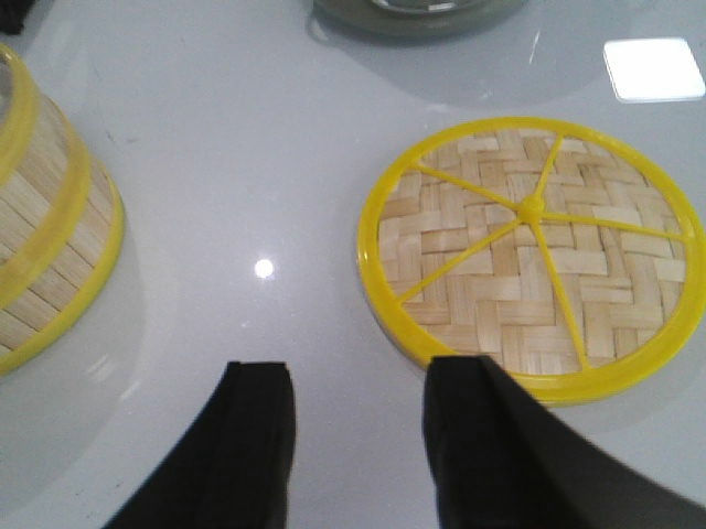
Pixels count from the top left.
[request] Which is nearest the camera out of the spot at pixel 196,30 and the spot at pixel 360,101?
[reply] the spot at pixel 360,101
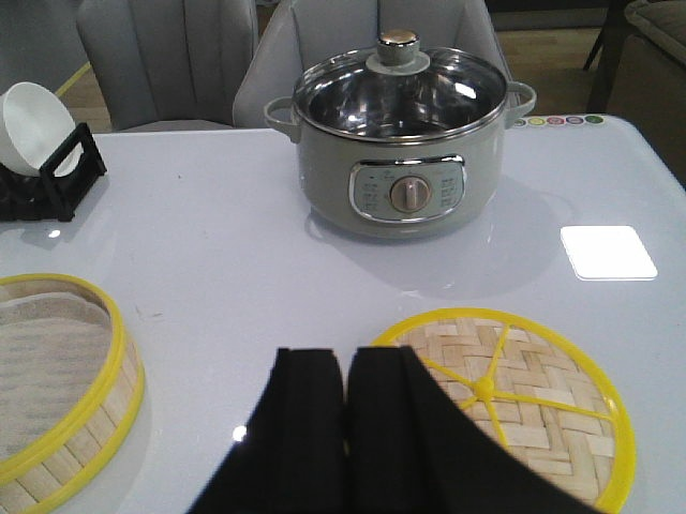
[request] Which is nearest the camera out of the spot at pixel 248,458 and the spot at pixel 615,435?
[reply] the spot at pixel 248,458
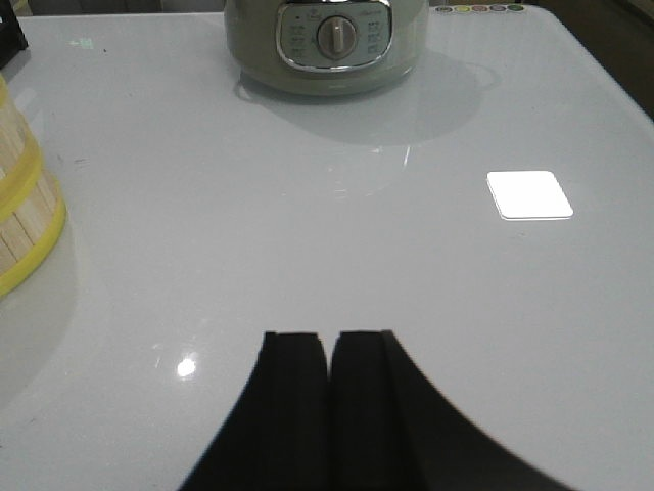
[request] Which is nearest the camera out of the spot at pixel 557,93 and the spot at pixel 341,387?
[reply] the spot at pixel 341,387
